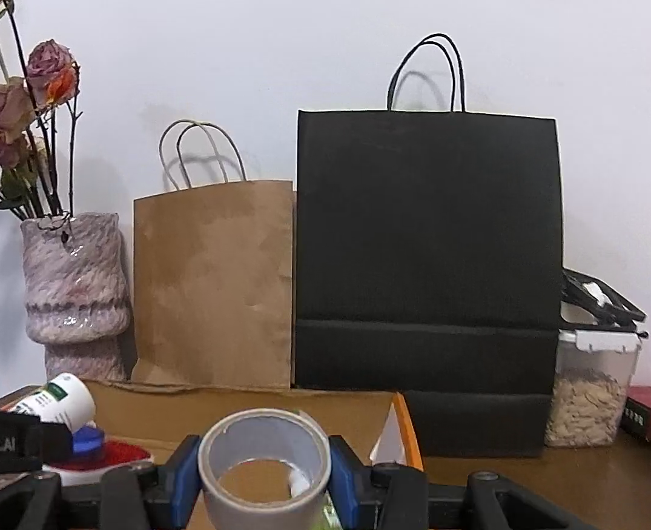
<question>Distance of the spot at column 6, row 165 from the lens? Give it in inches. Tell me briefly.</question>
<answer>Around 15.1 inches.</answer>
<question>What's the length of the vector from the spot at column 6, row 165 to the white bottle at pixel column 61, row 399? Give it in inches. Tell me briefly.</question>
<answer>Estimated: 13.5 inches.</answer>
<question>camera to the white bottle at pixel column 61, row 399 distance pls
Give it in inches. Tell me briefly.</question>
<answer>Maybe 7.0 inches.</answer>
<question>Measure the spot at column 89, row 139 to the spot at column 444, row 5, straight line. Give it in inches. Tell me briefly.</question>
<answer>Just about 19.6 inches.</answer>
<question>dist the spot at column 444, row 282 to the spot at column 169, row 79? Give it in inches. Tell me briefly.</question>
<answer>Roughly 16.5 inches in a straight line.</answer>
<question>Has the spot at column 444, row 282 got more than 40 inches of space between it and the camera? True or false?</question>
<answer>False.</answer>
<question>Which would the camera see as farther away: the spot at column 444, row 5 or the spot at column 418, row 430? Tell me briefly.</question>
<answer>That's the spot at column 444, row 5.</answer>
